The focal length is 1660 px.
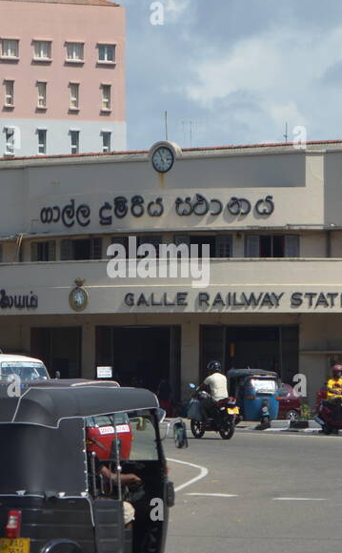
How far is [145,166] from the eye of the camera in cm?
6305

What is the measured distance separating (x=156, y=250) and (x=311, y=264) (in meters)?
6.73

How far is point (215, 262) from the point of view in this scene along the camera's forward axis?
59439 millimetres

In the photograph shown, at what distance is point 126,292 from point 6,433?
47.2 meters

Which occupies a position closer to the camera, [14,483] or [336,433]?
[14,483]

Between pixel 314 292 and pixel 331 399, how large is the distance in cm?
1761

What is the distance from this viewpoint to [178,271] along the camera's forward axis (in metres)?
60.0

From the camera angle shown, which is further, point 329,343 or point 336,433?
point 329,343

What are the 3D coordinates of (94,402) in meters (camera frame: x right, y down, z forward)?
(-0.65, 1.07, 14.03)

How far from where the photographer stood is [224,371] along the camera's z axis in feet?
199

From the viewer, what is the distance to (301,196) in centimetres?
6073

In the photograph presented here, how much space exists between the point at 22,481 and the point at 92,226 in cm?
5044

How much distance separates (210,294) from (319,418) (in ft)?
60.0

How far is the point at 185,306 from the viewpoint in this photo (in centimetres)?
5953

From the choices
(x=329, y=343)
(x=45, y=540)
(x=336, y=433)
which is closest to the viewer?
(x=45, y=540)

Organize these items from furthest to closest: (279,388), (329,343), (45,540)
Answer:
(329,343) > (279,388) > (45,540)

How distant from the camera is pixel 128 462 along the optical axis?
1490cm

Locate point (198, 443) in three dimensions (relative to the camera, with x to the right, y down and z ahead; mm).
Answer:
(645, 3904, 38597)

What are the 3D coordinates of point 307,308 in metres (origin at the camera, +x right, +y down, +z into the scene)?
(4.79, 1.12, 58.25)

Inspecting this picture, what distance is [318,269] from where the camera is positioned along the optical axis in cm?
5840

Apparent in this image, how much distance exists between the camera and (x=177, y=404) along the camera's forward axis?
2409 inches

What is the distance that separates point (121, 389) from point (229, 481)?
1296cm

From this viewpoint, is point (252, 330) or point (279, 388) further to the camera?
point (252, 330)
